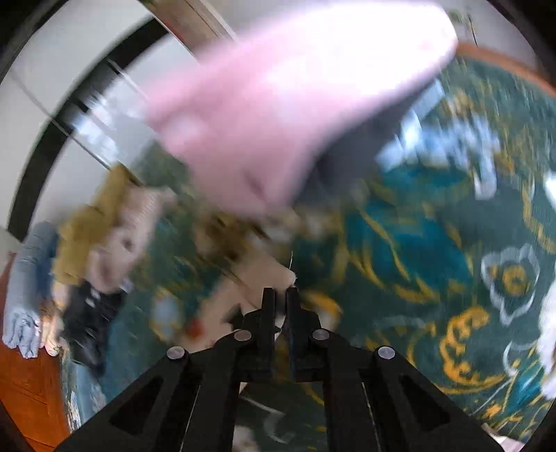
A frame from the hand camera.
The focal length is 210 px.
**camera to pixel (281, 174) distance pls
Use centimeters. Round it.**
10 cm.

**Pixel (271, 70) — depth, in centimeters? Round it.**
9 cm.

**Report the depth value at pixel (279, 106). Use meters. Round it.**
0.09 m.

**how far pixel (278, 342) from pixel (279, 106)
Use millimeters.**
160 mm.

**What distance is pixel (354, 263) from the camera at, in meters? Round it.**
0.15 m.

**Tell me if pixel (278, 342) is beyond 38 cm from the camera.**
No.

